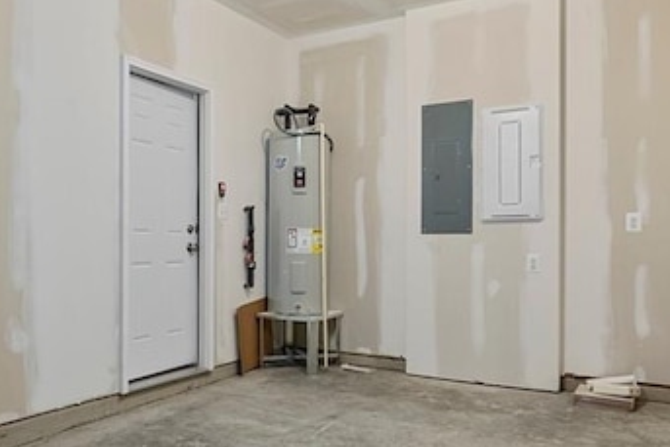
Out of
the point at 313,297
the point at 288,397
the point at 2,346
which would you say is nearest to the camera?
the point at 2,346

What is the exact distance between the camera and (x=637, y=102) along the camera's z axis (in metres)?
4.53

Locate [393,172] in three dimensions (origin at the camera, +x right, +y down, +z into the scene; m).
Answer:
(0.49, -0.45, 5.34)

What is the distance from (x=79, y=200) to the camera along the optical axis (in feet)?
11.4

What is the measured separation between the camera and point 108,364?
3.63 meters

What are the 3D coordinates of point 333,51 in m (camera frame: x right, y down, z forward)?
(-0.05, -1.62, 5.63)

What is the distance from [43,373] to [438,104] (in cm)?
363

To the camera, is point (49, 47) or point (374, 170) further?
point (374, 170)

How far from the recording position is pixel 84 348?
3464mm

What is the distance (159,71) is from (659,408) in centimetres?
418

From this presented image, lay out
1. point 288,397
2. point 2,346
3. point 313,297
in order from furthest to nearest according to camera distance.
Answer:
1. point 313,297
2. point 288,397
3. point 2,346

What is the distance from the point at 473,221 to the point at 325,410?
6.46 ft

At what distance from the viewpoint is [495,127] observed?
483 cm

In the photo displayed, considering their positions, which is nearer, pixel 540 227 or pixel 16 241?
pixel 16 241

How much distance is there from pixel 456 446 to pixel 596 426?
40.1 inches

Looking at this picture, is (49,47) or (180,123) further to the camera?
(180,123)

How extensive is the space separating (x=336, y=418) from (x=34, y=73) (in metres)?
2.79

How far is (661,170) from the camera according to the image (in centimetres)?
447

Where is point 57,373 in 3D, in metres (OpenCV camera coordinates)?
(-1.65, 0.89, 3.28)

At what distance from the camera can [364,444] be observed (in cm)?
327

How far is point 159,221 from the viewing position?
4.26 metres

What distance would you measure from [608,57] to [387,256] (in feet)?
7.42

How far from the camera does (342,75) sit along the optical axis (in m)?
5.58
